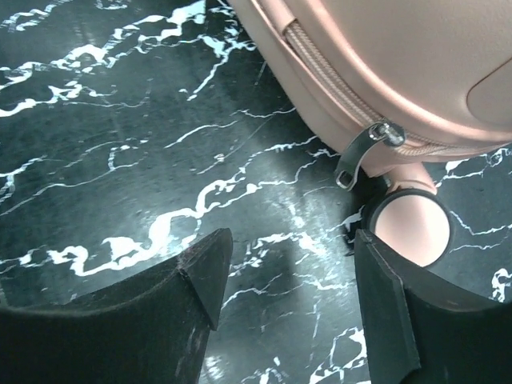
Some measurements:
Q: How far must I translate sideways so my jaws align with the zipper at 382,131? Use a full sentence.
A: In the left-right direction, the zipper at 382,131 is displaced from the claw by 4.0 centimetres right.
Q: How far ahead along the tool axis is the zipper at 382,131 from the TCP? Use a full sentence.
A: The fingertips would come level with the zipper at 382,131 after a forward move of 3.3 centimetres.
